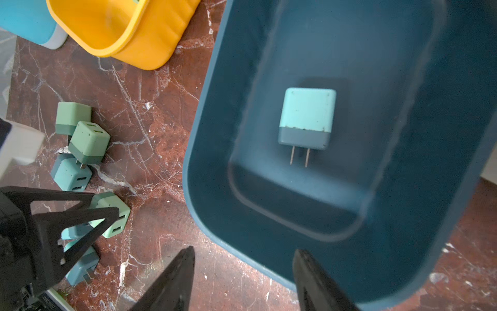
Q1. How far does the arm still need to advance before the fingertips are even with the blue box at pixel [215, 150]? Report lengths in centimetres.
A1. roughly 8.9cm

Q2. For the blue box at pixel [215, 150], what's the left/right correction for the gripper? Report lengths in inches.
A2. left by 1.1in

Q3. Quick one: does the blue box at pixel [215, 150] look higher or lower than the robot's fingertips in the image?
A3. higher

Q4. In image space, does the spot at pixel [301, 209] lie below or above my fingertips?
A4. above

